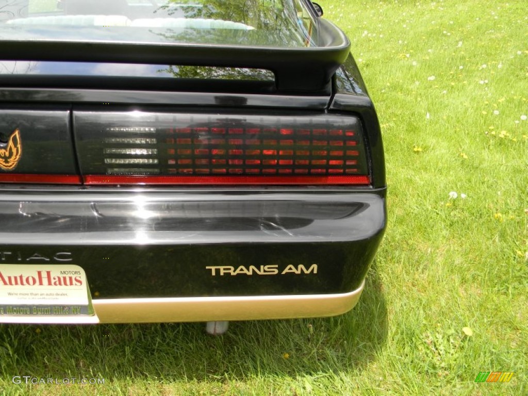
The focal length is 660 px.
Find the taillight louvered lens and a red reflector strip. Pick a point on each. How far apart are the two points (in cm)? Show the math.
Taillight louvered lens: at (220, 150), depth: about 142.0 cm
Red reflector strip: at (232, 180), depth: about 144.7 cm
Difference in the image plane: about 6.7 cm
Depth difference = 144.7 - 142.0 = 2.7 cm
Straight-line distance = sqrt(difference in the image plane^2 + depth difference^2) = sqrt(6.7^2 + 2.7^2) = 7.2 cm
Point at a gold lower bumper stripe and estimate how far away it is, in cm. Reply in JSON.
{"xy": [223, 308], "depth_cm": 146.2}
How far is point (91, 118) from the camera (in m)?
1.375
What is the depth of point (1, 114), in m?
1.358
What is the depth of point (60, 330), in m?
1.795
